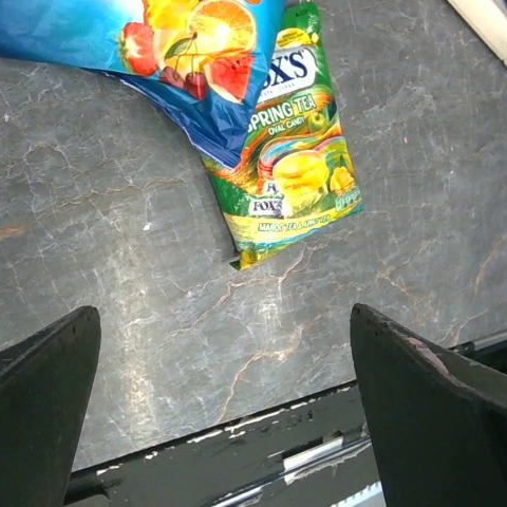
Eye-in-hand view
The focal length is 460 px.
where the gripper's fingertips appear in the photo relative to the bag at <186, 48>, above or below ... below
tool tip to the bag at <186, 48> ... 18.1 cm
